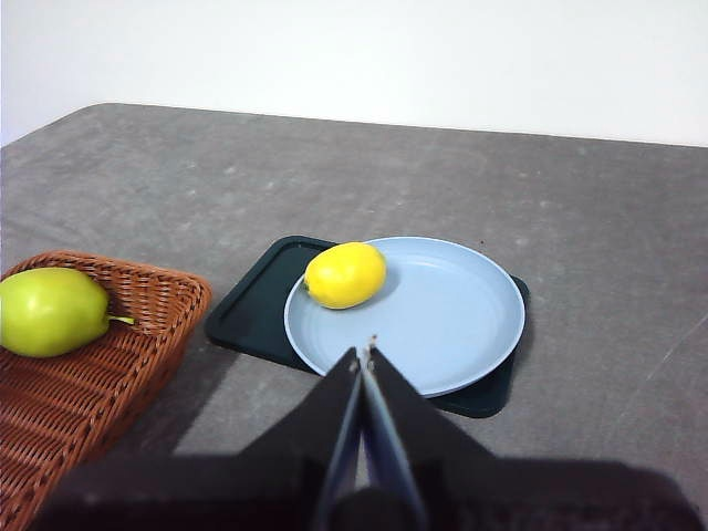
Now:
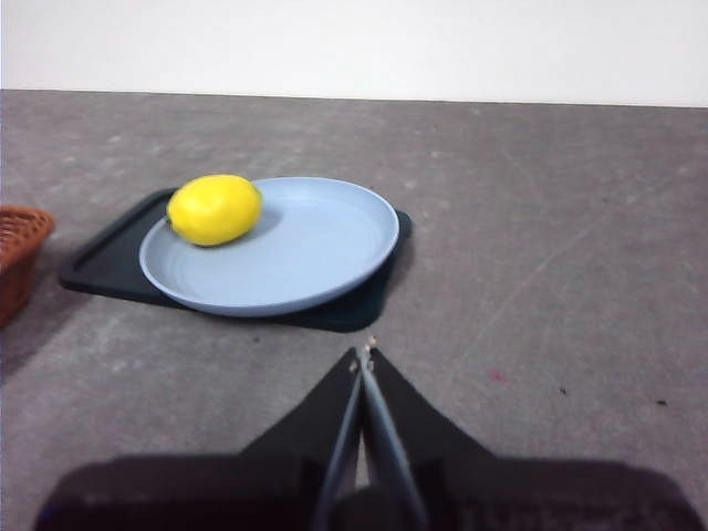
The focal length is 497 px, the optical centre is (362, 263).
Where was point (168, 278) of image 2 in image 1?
[308, 346]
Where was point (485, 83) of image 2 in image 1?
[592, 119]
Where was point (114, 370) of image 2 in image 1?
hidden
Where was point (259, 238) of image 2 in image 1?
[382, 302]
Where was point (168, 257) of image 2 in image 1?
[304, 320]
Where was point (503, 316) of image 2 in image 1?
[632, 414]
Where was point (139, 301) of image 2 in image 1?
[281, 363]
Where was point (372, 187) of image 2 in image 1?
[483, 243]
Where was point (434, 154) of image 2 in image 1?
[542, 204]
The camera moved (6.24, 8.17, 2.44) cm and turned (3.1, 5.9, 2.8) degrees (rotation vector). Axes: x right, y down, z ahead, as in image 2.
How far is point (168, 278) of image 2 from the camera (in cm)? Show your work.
Match in image 1: (308, 346)
Lens distortion: small
Without the rotation = (308, 346) rotated by (-3.1, -5.9, -2.8) degrees = (260, 379)
Parallax in y = 379 - 278 = 101 px
Pixels from centre = 379 - 263 = 116 px
Depth = (focal length × move down - pixels from centre × move ahead) / parallax = (497 × 8.17 - 116 × 2.44) / 101 = (4060.49 - 283.04) / 101 = 3777.45 / 101 = 37.4 cm
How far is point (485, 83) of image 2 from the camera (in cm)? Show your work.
Match in image 1: (592, 119)
Lens distortion: small
Without the rotation = (592, 119) rotated by (-3.1, -5.9, -2.8) degrees = (524, 144)
Parallax in y = 144 - 83 = 61 px
Pixels from centre = 144 - 263 = -119 px
Depth = (focal length × move down - pixels from centre × move ahead) / parallax = (497 × 8.17 - (-119) × 2.44) / 61 = (4060.49 - (-290.36)) / 61 = 4350.85 / 61 = 71.3 cm
